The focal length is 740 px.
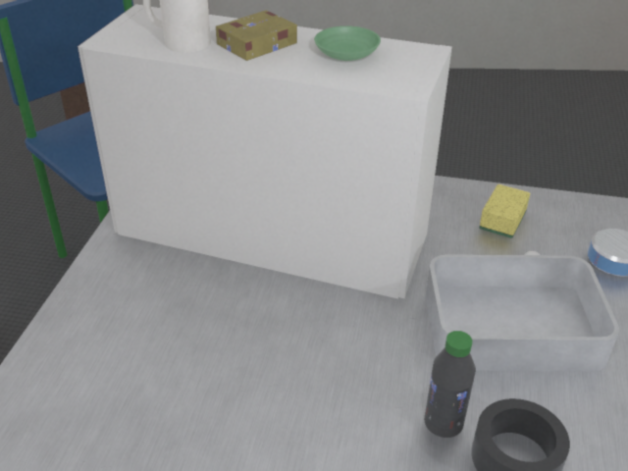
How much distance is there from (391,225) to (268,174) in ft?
0.623

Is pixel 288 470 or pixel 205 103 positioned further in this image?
pixel 205 103

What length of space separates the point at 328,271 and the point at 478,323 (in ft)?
0.773

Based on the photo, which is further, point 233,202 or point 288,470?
point 233,202

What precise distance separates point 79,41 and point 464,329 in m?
1.554

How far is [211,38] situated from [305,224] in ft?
0.990

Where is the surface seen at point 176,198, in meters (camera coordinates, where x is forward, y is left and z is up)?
(1.156, 0.216, 0.058)

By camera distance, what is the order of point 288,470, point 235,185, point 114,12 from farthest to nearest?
1. point 114,12
2. point 235,185
3. point 288,470

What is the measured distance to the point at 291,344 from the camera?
1.056 meters

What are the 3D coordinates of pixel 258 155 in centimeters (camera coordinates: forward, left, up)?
(105.5, 7.9, 11.4)

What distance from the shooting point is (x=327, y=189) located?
1053 mm

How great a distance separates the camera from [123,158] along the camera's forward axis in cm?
114.1

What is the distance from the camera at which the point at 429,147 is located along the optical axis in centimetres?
104.0

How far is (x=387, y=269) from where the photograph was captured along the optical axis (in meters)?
1.105

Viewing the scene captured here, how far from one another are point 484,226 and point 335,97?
430mm

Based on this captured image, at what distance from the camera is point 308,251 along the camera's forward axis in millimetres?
1134

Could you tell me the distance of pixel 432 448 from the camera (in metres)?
0.923

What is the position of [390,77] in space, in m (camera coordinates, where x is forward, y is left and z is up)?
(0.978, -0.100, 0.208)

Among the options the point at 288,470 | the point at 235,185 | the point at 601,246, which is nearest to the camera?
the point at 288,470

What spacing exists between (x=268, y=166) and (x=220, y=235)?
170 mm

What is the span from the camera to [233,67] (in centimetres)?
99.8

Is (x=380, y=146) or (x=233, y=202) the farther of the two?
(x=233, y=202)

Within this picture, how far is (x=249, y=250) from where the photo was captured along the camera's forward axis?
117.3 cm
